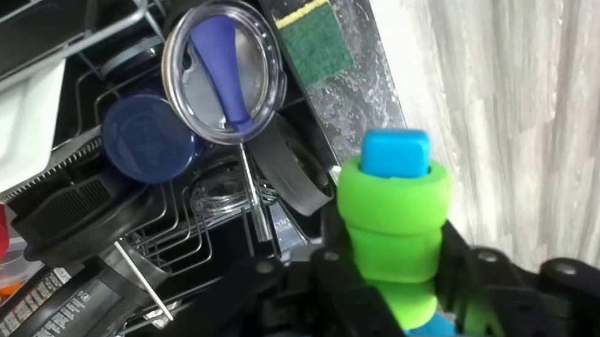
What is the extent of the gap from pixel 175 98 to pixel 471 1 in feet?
5.063

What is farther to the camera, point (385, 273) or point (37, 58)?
point (37, 58)

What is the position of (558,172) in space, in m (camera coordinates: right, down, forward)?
(1.468, 0.023, 2.556)

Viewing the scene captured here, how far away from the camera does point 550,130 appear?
2.246 meters

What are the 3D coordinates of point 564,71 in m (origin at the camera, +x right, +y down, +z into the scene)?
(1.147, -0.423, 1.965)

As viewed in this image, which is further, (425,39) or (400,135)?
(425,39)

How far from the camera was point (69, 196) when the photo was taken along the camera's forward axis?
0.297 m

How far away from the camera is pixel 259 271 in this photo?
0.120 meters

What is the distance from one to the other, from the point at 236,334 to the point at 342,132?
0.485 meters

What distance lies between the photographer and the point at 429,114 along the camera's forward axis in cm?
190.0

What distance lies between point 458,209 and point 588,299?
8.466 ft

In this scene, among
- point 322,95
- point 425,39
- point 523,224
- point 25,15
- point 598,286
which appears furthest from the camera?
point 523,224

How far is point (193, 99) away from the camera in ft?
0.912

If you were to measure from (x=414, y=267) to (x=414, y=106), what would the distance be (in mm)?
1770

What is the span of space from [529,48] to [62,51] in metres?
1.905

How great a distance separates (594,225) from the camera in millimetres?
3199

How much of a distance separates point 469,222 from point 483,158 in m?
0.585

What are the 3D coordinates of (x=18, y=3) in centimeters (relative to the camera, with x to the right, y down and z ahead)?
(-20.4, -12.0, 33.4)

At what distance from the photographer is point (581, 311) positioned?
0.309 ft

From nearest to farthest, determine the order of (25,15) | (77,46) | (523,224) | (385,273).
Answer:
(385,273), (77,46), (25,15), (523,224)

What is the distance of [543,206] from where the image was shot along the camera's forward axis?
2790 mm

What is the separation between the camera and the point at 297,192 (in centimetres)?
30.9

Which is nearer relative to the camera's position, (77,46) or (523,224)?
(77,46)
